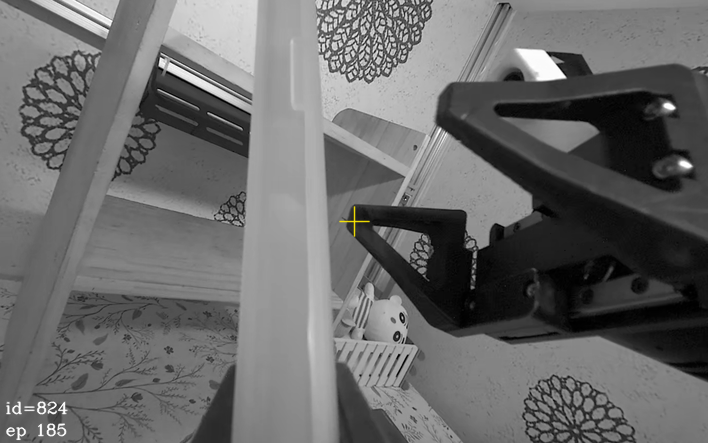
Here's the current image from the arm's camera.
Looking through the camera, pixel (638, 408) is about 73.0 cm away.
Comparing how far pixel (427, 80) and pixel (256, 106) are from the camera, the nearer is pixel (256, 106).
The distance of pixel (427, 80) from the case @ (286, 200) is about 95.8 cm.
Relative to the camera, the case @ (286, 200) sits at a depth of 7.1 cm.
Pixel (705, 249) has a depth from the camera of 10.7 cm.
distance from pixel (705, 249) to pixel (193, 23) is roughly 65.0 cm
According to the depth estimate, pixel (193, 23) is 53.4 cm from the camera.
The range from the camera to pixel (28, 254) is 51.6 cm.
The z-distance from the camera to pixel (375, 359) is 75.1 cm.
